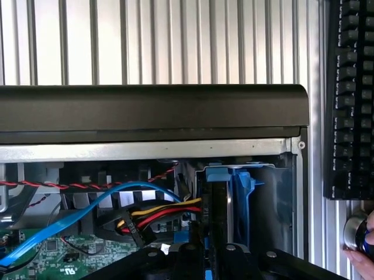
Please report the distance between the lens and point <156, 145>. No need to be exact. -> 14 cm
What's the range from the camera to point <89, 135>? No need to be exact. -> 14 cm
What distance is point <317, 181> from the camera at? No need to be exact. -> 34 cm
Is point <276, 195> at a shallower depth than point <231, 131>? -> no
point <340, 93> further than 17 cm from cam -> yes
distance point <231, 131> and point <276, 195>
No need to be exact. -> 8 cm
